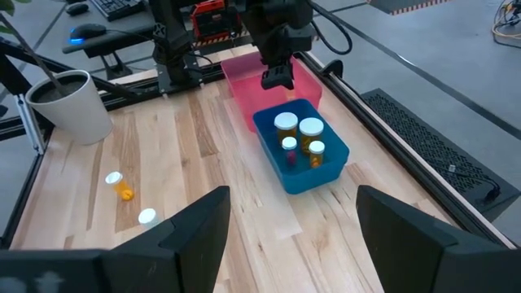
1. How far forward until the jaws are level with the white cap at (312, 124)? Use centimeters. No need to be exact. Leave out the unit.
40
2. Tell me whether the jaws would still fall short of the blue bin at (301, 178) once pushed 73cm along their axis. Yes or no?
No.
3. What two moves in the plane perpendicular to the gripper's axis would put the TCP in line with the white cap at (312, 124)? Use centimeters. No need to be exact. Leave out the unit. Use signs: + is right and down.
8, 8
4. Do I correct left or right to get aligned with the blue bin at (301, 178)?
right
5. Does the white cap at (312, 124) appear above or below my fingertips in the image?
Above.
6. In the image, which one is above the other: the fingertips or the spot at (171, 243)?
The fingertips.
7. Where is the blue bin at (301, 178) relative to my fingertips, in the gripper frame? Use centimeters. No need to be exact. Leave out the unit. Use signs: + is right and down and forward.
5, 15, 31
